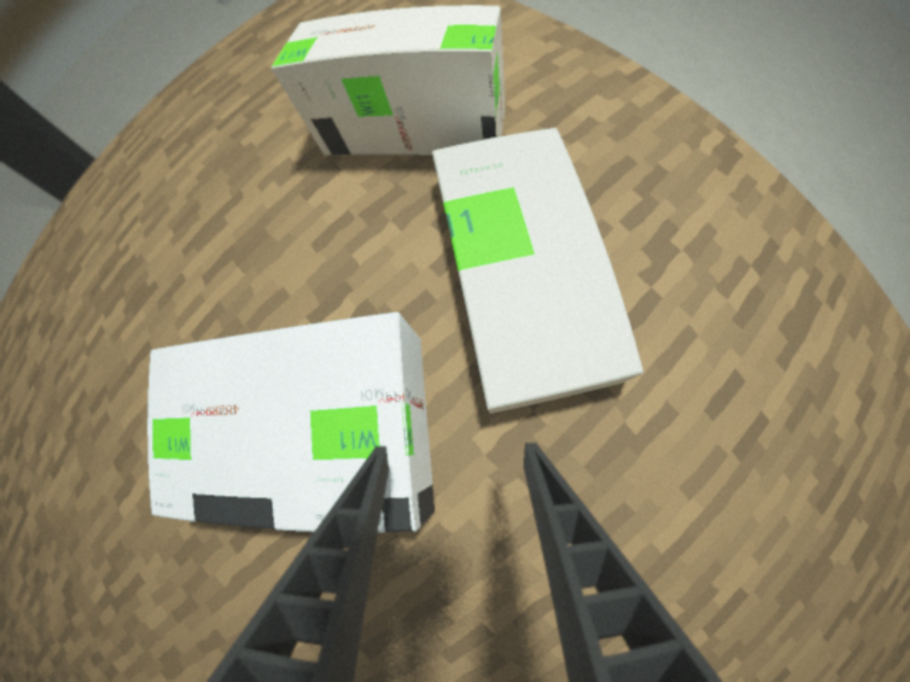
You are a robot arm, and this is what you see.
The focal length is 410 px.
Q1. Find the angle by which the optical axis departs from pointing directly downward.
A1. 15°

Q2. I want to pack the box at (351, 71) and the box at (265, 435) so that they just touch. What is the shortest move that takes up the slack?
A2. 0.102 metres

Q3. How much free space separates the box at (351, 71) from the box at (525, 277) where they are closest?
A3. 0.006 metres

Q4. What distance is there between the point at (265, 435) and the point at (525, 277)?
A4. 0.117 metres

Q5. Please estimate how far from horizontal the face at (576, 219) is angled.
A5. 0°

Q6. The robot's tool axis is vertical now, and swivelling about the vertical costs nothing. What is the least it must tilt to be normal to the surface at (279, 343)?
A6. 0°

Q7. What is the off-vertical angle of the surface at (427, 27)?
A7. 90°

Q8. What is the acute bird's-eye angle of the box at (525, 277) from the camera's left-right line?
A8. 79°

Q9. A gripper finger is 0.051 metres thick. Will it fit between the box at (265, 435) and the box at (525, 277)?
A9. no

